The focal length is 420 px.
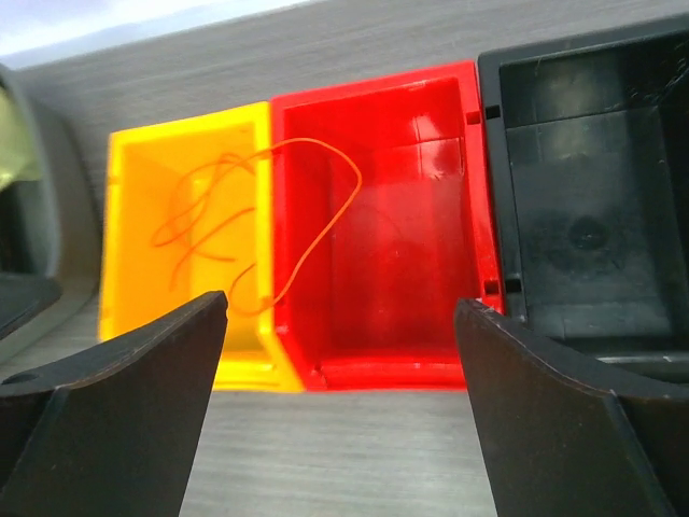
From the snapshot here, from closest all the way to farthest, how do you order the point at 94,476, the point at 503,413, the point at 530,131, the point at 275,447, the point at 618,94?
the point at 94,476 < the point at 503,413 < the point at 618,94 < the point at 530,131 < the point at 275,447

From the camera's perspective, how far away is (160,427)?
3.90 inches

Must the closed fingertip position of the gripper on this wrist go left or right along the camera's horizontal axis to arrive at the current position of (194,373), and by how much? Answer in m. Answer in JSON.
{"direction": "left", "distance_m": 0.040}

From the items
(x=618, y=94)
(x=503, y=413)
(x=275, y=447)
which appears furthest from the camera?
(x=275, y=447)

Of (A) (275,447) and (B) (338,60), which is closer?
(A) (275,447)

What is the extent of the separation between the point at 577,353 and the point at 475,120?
165 millimetres

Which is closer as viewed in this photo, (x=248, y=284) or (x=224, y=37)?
(x=248, y=284)

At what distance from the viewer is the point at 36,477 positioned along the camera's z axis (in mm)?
62

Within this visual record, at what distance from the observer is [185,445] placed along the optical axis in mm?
114

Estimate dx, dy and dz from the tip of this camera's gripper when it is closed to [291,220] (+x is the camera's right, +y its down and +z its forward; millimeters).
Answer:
(-29, -40, 98)

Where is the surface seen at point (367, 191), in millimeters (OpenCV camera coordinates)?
(16, -49, 308)

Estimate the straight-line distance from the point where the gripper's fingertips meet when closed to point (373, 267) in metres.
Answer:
0.15

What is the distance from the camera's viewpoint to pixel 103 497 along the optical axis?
7.8 cm

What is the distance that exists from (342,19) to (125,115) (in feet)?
0.72

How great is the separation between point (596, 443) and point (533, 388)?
2.2 cm

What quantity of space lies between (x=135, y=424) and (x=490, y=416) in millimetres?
87

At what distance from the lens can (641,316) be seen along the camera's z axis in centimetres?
24.9

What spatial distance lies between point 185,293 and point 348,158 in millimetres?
163

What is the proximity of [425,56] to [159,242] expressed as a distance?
0.24 meters

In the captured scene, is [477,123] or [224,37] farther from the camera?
[224,37]

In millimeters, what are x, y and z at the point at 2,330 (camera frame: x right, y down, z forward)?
(-159, 33, 193)

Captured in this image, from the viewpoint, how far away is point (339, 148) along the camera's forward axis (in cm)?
29.4

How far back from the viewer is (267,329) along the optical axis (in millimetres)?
232

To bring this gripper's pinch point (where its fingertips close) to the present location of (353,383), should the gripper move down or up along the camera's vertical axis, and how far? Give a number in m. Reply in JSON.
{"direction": "down", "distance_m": 0.058}

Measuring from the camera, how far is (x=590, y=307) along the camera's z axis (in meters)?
0.26

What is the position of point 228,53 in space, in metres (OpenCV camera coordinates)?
(-0.103, -0.180, 0.367)

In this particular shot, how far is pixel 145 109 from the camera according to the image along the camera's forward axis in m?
0.39
